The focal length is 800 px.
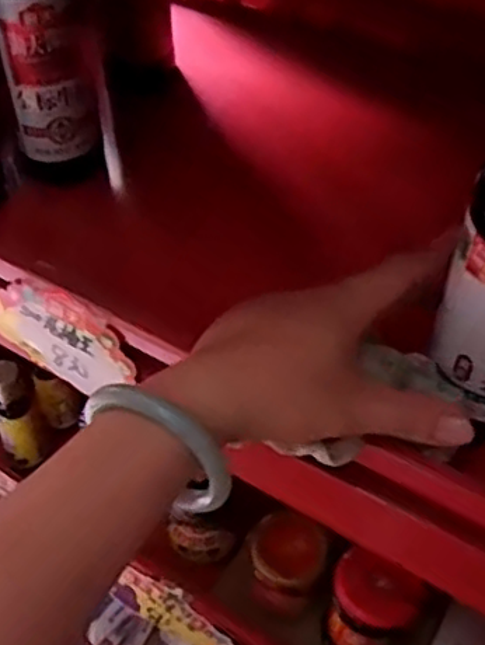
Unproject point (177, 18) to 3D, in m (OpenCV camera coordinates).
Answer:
(-0.059, -0.273, 0.708)

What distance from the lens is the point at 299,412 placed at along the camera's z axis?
1.210 feet

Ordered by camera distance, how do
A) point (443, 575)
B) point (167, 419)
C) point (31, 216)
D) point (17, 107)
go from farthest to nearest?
point (31, 216)
point (17, 107)
point (443, 575)
point (167, 419)

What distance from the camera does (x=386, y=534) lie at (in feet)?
1.532

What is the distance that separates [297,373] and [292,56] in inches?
17.67

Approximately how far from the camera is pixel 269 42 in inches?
28.99

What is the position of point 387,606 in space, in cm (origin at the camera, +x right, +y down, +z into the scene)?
(11.0, 21.6, 63.0)

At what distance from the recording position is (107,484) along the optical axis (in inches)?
13.44

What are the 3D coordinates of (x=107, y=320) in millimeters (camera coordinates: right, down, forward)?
(-79, -1, 462)

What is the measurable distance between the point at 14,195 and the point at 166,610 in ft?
1.376

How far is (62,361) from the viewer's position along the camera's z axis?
512mm

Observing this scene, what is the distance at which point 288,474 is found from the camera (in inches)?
18.28

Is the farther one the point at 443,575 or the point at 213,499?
the point at 443,575

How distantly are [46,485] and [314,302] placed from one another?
0.157 m

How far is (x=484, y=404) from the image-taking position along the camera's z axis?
425 millimetres

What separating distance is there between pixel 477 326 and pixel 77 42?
32.0 cm

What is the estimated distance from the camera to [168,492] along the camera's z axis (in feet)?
1.157

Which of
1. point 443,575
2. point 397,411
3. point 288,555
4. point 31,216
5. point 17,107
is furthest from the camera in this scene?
point 288,555

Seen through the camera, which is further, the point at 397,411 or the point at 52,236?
the point at 52,236

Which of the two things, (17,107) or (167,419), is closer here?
(167,419)

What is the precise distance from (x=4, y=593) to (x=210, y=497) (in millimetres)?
98

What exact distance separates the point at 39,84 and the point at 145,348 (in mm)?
203

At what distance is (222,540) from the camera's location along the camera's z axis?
2.515 feet
